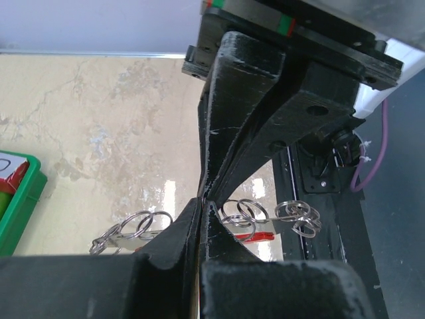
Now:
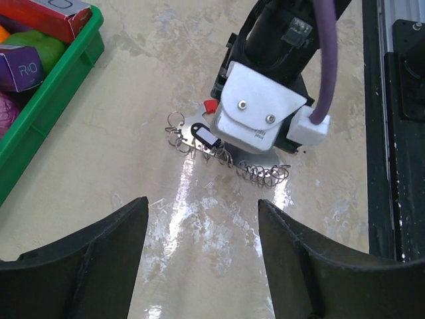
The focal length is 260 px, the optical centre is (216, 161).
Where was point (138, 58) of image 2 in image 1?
[78, 181]
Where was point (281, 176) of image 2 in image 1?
hidden
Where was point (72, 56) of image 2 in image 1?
[15, 207]
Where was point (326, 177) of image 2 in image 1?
hidden
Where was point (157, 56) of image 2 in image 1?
[95, 176]
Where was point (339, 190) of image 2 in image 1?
hidden
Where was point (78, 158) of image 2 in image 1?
hidden
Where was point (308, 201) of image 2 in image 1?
hidden
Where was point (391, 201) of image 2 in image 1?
hidden
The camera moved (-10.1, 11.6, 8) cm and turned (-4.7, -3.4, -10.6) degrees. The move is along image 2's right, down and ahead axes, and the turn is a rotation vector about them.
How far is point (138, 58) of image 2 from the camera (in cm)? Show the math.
In image 1: (78, 181)
Lens distortion: small
With the camera's turn undone = (78, 181) rotated by (4.7, 3.4, 10.6) degrees = (98, 136)
Parallax in y = 136 - 58 = 78 px
Pixels from centre = 136 - 161 = -25 px
Depth = (focal length * move down - pixels from centre * move ahead) / parallax = (260 * 11.6 - (-25) * 8) / 78 = (3016 - (-200)) / 78 = 3216 / 78 = 41.2 cm
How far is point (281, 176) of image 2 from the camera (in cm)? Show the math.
In image 1: hidden, so can't triangulate
Depth ~ 35.4 cm
